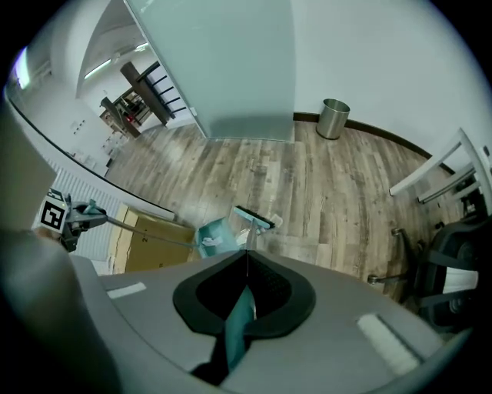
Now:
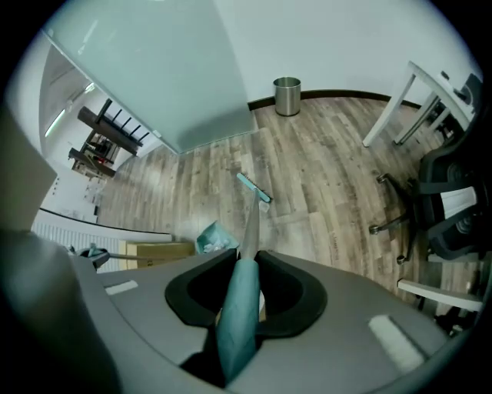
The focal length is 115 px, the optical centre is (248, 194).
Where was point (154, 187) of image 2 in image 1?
[172, 161]
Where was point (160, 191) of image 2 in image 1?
[177, 168]
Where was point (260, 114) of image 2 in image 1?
[300, 127]
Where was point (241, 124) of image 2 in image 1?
[279, 130]
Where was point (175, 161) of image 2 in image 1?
[202, 144]
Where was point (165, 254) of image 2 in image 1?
[163, 233]
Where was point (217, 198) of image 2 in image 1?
[233, 196]
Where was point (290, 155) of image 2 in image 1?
[318, 178]
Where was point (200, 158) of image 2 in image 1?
[227, 149]
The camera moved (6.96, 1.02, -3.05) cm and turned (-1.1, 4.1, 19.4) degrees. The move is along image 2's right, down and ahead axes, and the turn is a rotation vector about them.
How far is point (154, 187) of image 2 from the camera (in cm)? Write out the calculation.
In image 1: (172, 161)
Lens distortion: too large to triangulate
Depth ≈ 113.2 cm
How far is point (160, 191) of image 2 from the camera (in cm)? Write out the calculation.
In image 1: (177, 168)
Lens distortion: too large to triangulate
Depth ≈ 107.5 cm
